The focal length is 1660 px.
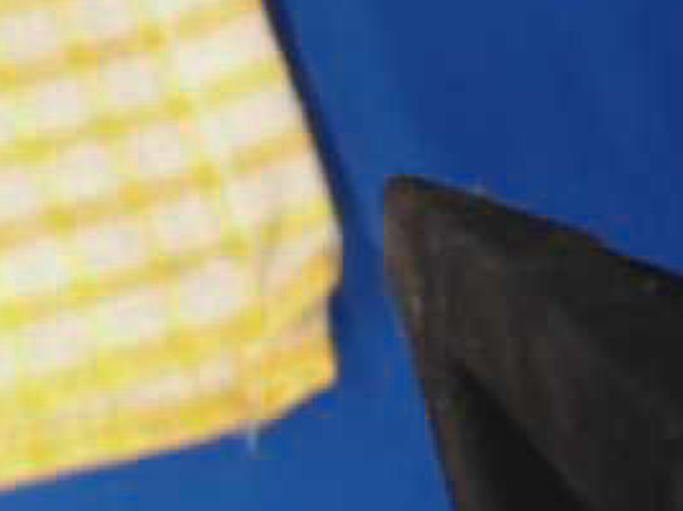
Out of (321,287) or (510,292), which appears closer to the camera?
(510,292)

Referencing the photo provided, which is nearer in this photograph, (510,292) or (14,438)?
(510,292)

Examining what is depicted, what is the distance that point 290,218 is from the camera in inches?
11.31

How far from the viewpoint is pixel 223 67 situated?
0.290m

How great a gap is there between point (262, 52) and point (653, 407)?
0.206m

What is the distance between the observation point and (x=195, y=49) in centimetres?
29.0

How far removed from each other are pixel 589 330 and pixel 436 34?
20.4 cm

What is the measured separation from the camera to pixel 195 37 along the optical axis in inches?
11.44

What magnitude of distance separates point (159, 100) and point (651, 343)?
0.640ft

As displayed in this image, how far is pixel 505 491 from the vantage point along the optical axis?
0.452ft

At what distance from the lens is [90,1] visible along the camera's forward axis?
0.944 ft

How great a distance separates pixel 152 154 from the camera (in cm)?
28.5

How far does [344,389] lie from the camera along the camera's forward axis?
0.940ft

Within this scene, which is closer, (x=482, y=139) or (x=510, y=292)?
(x=510, y=292)

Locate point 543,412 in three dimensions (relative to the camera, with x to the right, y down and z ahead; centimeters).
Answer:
(1.3, 1.0, 11.4)

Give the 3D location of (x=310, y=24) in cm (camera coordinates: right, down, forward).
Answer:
(-0.5, -4.2, 29.9)

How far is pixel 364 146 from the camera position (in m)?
0.297

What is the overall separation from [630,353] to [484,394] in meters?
0.042

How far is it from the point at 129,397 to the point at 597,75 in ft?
0.343

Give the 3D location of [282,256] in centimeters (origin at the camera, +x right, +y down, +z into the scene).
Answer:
(-1.0, 0.0, 28.6)

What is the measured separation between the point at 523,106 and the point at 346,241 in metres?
0.042
